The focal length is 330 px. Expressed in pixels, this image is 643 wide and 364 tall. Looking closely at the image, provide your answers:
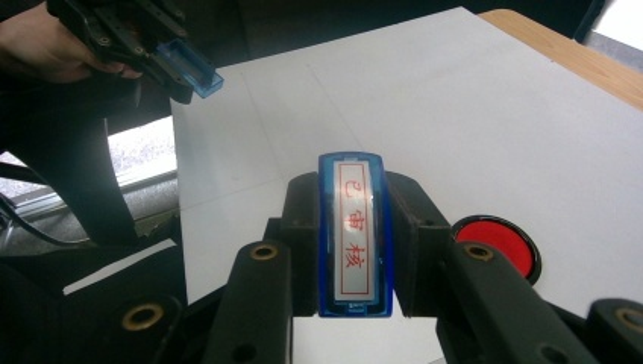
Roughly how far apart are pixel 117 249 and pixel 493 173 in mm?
400

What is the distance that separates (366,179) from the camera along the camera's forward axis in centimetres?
8.9

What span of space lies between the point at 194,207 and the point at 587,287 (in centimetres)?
34.1

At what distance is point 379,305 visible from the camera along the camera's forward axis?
0.265 feet

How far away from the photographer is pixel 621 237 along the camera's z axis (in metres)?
0.268

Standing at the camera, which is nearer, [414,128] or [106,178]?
[414,128]

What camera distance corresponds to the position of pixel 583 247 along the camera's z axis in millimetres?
265

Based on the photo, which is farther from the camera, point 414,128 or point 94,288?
point 414,128

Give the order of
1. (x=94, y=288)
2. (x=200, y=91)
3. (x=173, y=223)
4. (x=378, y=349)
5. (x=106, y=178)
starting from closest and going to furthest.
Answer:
(x=378, y=349) < (x=200, y=91) < (x=94, y=288) < (x=173, y=223) < (x=106, y=178)

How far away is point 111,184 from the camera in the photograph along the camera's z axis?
1.476 ft

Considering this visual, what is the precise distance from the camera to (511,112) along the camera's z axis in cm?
37.6

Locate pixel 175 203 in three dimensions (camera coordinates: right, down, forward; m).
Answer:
(-0.536, 0.083, 1.211)

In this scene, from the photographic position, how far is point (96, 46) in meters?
0.239

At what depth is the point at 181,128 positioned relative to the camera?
16.31 inches

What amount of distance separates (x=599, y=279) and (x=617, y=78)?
31.5cm

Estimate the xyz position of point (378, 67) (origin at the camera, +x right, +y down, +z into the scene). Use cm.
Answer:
(8.0, -15.9, 45.9)

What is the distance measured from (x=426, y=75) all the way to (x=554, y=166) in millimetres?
193

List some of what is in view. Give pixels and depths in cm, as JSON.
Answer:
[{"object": "blue stamp", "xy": [354, 231], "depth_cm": 8.4}]
